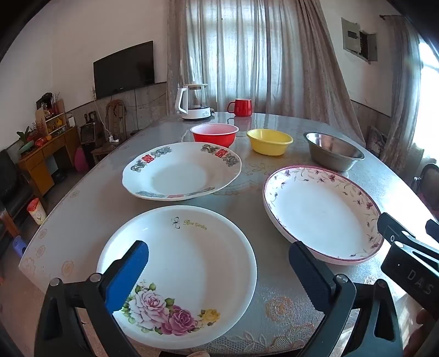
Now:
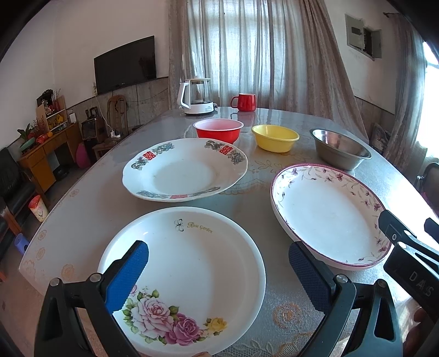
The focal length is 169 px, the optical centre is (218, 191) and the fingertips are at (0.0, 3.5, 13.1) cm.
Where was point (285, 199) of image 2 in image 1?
[277, 199]
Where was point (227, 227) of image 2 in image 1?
[221, 224]
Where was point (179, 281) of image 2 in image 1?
[175, 274]
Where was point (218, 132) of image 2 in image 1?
[214, 136]
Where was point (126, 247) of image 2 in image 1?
[126, 247]
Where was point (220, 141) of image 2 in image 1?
[215, 145]
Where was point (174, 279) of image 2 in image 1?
[171, 273]
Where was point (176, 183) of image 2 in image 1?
[173, 184]
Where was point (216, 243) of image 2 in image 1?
[211, 239]
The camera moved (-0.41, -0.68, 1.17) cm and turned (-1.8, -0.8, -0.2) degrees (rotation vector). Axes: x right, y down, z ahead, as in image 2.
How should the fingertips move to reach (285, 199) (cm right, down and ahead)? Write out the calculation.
Same point in image 1: (277, 199)
Lens distortion: small
With the camera's turn undone = (277, 199) rotated by (1.8, 0.8, 0.2) degrees = (280, 194)
Parallax in x = 280 - 285 = -5 px, too small to triangulate
Depth by eye ~ 22.5 cm
Right of the camera ~ 9.5 cm
Down from the camera ~ 1.1 cm
Offset = (right, down, depth) - fingertips = (9.5, 1.1, 22.5) - (0.0, 3.5, 13.1) = (9.5, -2.4, 9.4) cm
Between the fingers? no
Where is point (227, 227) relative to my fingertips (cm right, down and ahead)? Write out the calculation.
Same point in image 1: (221, 224)
Lens distortion: small
With the camera's turn undone = (221, 224) rotated by (1.8, 0.8, 0.2) degrees = (223, 219)
Parallax in y = 219 - 227 = -8 px, too small to triangulate
Depth by eye ~ 16.4 cm
Right of the camera = (x - centre x) * depth / focal length = (227 - 218) * 16.4 / 169 = 0.9 cm
Down from the camera = (y - centre y) * depth / focal length = (227 - 191) * 16.4 / 169 = 3.5 cm
Offset = (right, down, depth) - fingertips = (0.9, 3.5, 16.4) - (0.0, 3.5, 13.1) = (0.9, 0.0, 3.3) cm
Between the fingers? no
